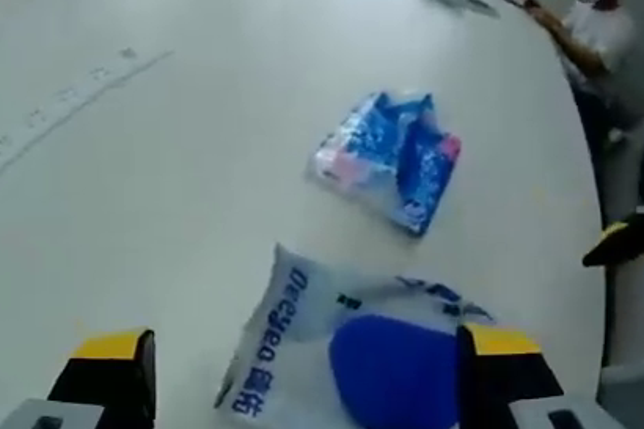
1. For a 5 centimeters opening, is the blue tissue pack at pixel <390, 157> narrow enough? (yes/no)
No
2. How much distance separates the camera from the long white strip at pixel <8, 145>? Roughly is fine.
22 centimeters
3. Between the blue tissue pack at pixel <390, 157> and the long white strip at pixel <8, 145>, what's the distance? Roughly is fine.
33 centimeters
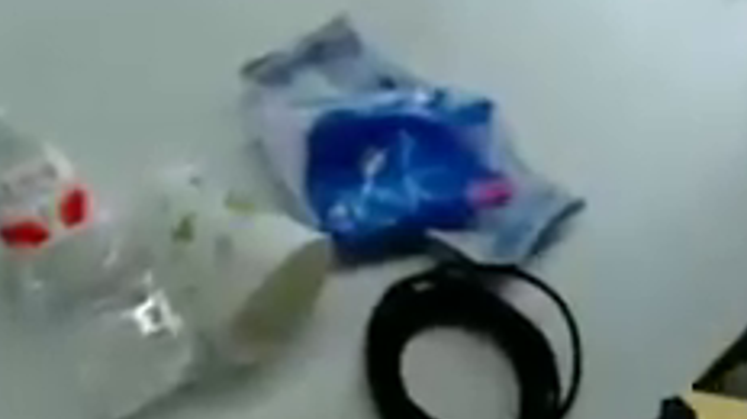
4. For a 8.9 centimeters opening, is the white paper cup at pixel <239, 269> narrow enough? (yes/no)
Yes
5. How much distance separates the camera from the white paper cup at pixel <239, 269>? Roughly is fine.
28 centimeters
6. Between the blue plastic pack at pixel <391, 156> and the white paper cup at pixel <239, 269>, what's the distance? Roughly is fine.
14 centimeters
